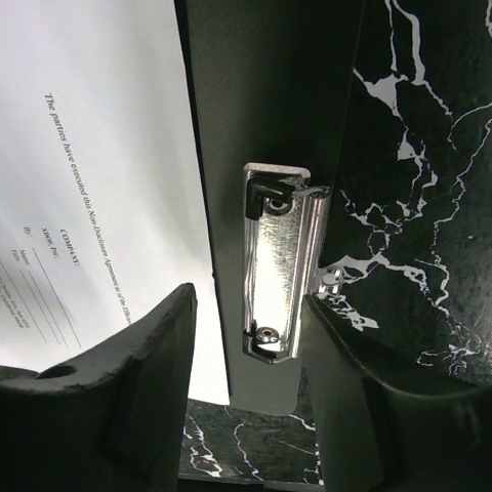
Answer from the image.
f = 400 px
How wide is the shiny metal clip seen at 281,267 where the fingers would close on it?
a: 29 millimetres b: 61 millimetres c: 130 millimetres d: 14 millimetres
a
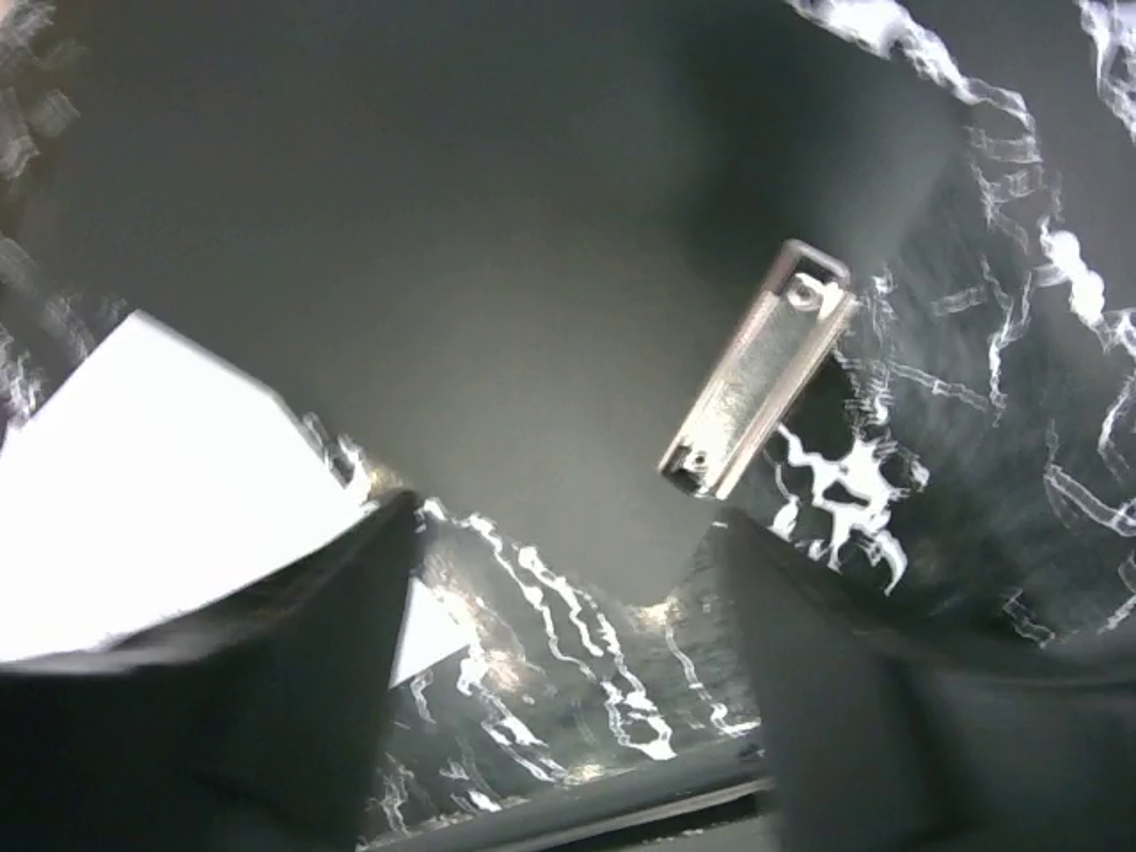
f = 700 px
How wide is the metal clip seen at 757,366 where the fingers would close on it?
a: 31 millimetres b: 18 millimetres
a
